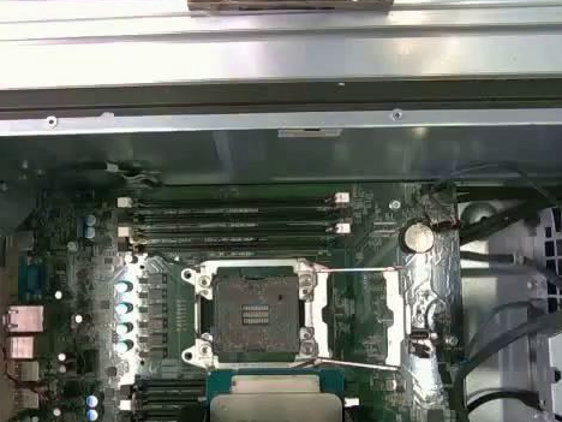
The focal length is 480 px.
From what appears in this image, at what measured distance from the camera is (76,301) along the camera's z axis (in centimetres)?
32.0

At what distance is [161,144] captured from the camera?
25.4 centimetres

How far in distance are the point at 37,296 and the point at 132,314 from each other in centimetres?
6.7

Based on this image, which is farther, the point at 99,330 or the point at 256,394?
the point at 99,330

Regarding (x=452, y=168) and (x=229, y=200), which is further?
(x=229, y=200)

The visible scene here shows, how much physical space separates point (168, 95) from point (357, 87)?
75 millimetres

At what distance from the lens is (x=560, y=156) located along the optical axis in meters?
0.297

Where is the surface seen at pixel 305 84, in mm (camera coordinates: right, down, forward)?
(9, -50, 194)

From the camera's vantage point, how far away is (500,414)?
33.9 cm

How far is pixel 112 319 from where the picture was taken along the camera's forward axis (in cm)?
31.9

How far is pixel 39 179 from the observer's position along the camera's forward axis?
0.939 feet

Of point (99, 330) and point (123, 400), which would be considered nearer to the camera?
point (123, 400)

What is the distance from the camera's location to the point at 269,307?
32.4cm

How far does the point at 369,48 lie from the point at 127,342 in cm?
28.3

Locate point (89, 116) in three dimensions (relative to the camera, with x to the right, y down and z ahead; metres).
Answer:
(-0.077, -0.038, 0.189)

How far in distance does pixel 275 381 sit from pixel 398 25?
319 millimetres

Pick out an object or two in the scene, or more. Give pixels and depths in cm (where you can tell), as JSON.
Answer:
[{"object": "thin wire lever", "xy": [352, 364]}, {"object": "cpu cover", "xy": [363, 316], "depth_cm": 33.0}]

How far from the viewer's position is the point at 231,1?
371 mm
